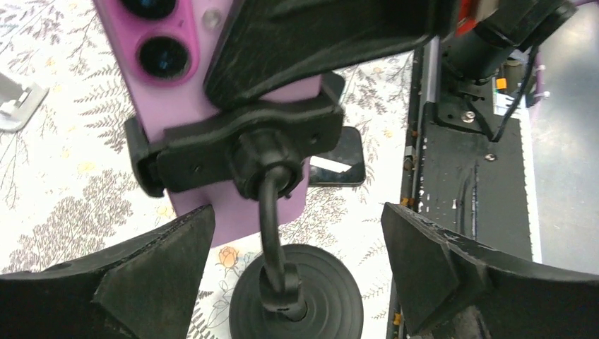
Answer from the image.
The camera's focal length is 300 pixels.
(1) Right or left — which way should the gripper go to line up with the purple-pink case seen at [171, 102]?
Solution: Left.
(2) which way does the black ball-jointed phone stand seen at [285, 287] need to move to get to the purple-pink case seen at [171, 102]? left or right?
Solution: Left.
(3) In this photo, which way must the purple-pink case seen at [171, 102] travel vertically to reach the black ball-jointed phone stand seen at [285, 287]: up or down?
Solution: Down.
